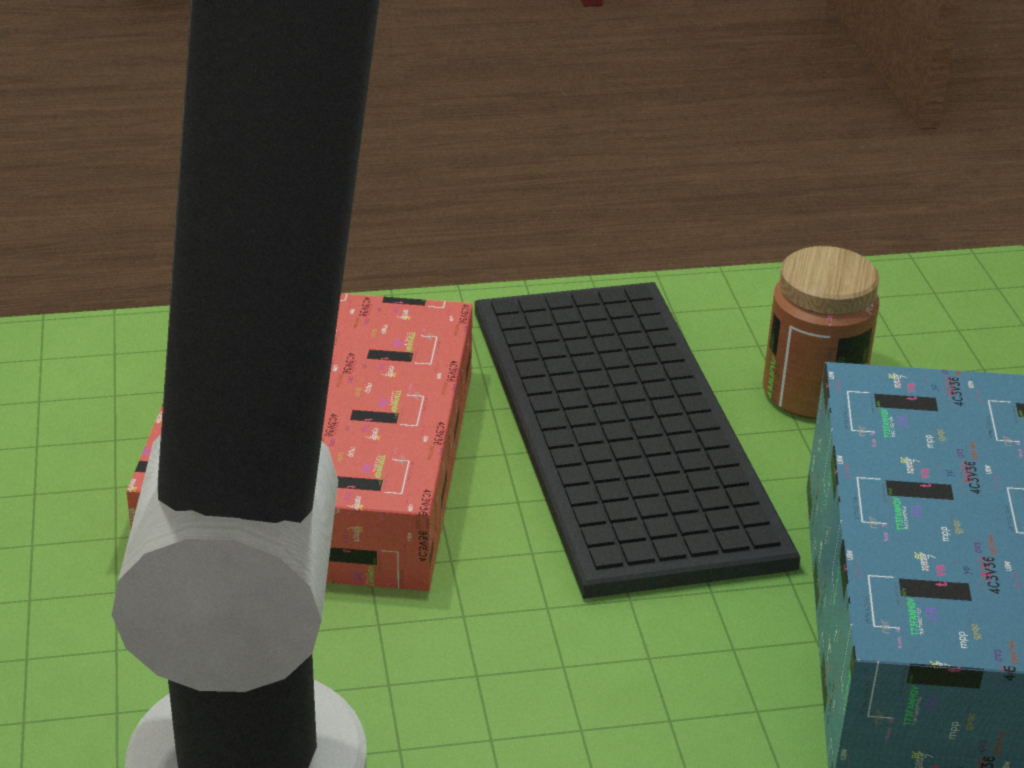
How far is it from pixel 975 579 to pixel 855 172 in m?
2.354

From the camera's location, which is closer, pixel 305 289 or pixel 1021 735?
pixel 305 289

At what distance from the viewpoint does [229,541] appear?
800mm

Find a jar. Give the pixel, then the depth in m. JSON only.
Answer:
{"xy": [818, 323], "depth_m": 1.187}

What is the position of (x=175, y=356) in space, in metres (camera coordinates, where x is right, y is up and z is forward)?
(-0.138, 0.011, 0.783)

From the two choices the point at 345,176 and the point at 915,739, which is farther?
the point at 915,739

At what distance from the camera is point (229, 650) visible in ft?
2.745

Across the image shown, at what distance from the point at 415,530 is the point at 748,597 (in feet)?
0.643

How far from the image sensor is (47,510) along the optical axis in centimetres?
114.0

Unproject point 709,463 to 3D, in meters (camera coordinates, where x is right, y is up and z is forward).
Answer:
(0.121, -0.049, 1.171)

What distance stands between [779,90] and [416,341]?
7.927 ft

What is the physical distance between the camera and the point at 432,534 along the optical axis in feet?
3.547

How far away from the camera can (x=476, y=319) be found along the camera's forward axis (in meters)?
1.320

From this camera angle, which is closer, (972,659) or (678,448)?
(972,659)

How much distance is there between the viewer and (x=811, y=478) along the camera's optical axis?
115.0 centimetres

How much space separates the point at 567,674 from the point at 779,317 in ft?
0.973

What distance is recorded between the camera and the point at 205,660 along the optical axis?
840mm

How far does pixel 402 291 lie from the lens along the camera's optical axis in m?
1.347
